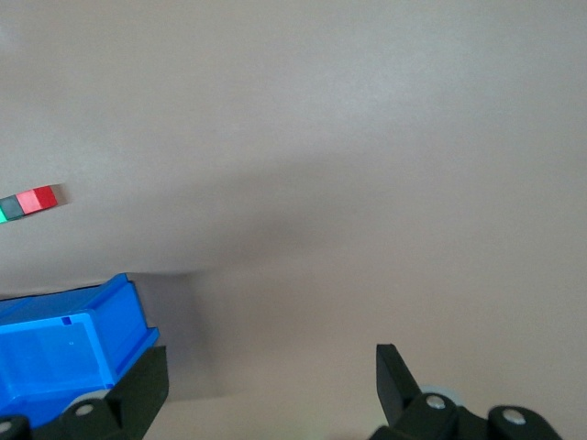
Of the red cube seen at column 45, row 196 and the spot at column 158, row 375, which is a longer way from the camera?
the red cube seen at column 45, row 196

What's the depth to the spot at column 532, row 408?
0.66 metres

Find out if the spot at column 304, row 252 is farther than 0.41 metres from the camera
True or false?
true

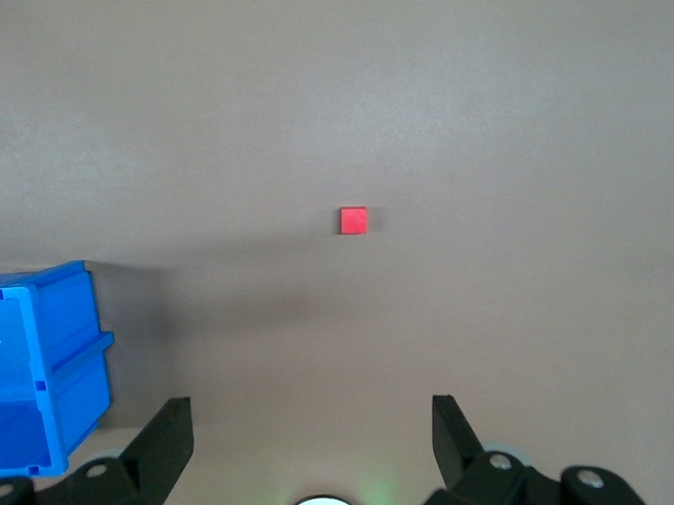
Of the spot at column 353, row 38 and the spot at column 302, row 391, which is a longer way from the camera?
the spot at column 302, row 391

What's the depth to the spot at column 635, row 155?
0.58 metres

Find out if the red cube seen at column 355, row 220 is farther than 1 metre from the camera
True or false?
false

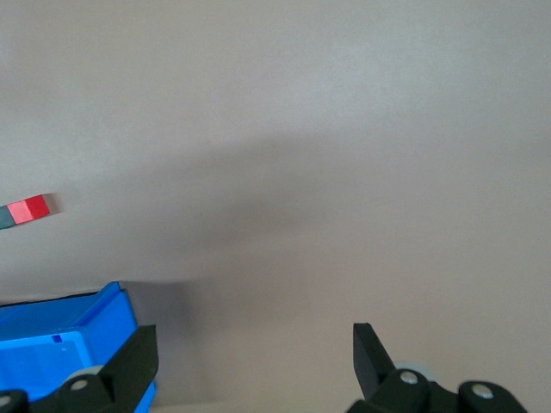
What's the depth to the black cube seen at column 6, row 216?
0.54 metres

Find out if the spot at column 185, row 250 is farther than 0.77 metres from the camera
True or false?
false

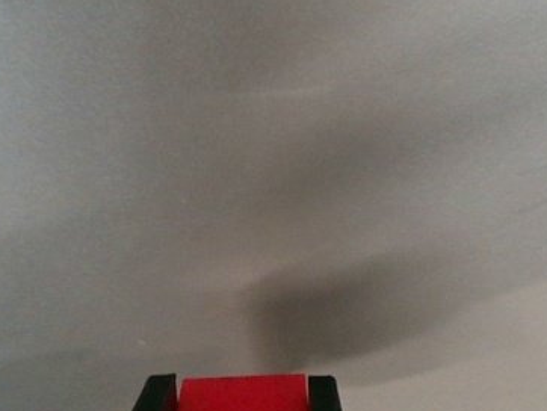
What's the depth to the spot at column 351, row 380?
0.20 metres

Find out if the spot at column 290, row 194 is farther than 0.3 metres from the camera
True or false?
false

